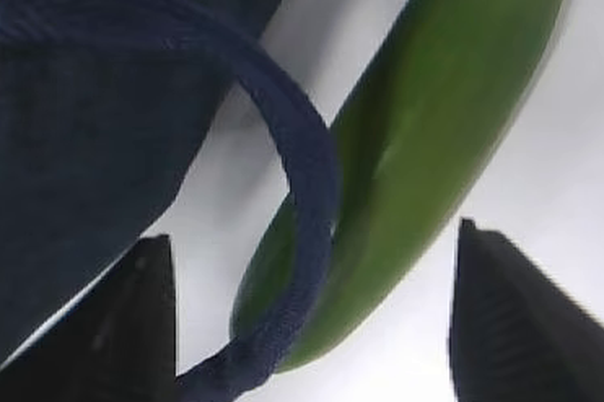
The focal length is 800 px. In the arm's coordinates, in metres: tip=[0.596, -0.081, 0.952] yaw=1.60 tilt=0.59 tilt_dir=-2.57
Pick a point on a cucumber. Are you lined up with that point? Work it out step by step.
Cucumber: at (424, 119)
Spot straight below the gripper: (445, 234)
Error right in the image ≈ -0.004 m
Error up in the image ≈ 0.035 m
Image right, in the arm's axes = (cos(yaw), sin(yaw)) = (cos(1.60), sin(1.60)) = (-0.029, 1.000)
Image up, in the arm's axes = (-sin(yaw), cos(yaw)) = (-1.000, -0.029)
Move = error right × image right + error up × image up = -0.004 × (-0.029, 1.000) + 0.035 × (-1.000, -0.029) = (-0.035, -0.005) m
Goal = tip + move = (0.596, -0.081) + (-0.035, -0.005) = (0.561, -0.086) m
Length of the move = √((-0.035)² + (-0.005)²) = 0.035 m
Lined up (within 0.02 m)? 0.035 ≥ 0.02, so no
